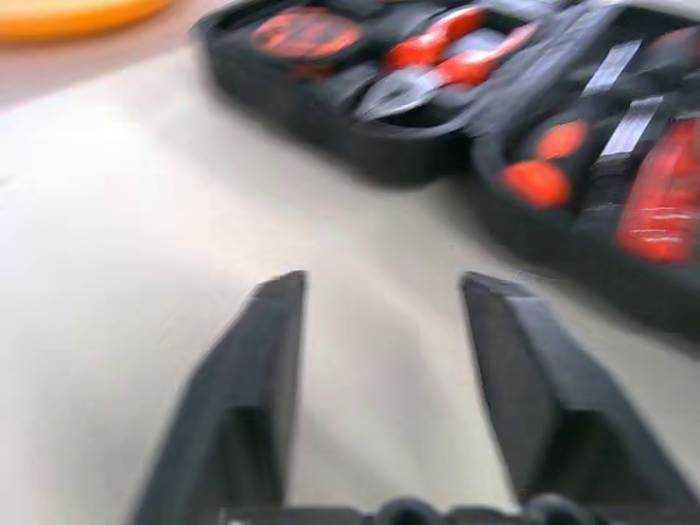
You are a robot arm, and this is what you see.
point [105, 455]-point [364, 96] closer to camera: point [105, 455]
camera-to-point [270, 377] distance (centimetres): 6.9
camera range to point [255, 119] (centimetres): 20.0
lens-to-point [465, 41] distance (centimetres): 22.6
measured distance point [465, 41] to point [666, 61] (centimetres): 10.2
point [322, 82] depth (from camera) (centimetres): 17.6
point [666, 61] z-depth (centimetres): 21.8
